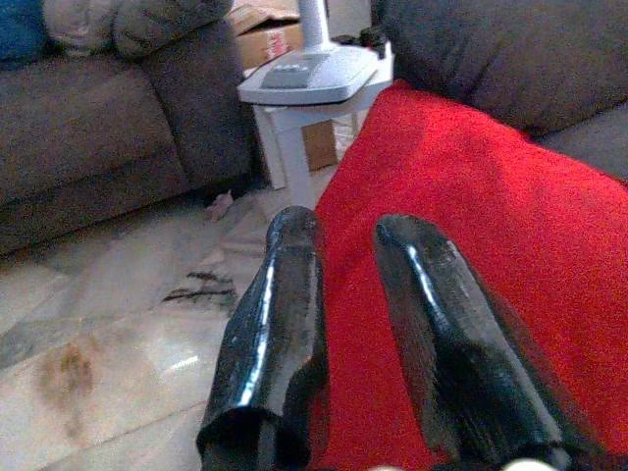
Prompt: Which lies at the greater depth: the surface at x=50, y=297 or the surface at x=574, y=268?
Response: The surface at x=50, y=297.

Prompt: Which lies at the greater depth: the surface at x=164, y=403 or the surface at x=535, y=295?
Response: The surface at x=164, y=403.

Prompt: Which lies at the greater depth: the surface at x=29, y=435 or the surface at x=474, y=17?
Response: The surface at x=29, y=435.

Prompt: Compute the depth of the surface at x=138, y=455 in camera coordinates. Use mm.
Response: 613 millimeters.

Prompt: What distance separates the surface at x=50, y=297 from the surface at x=474, y=17, in mm?
Response: 998 millimeters.

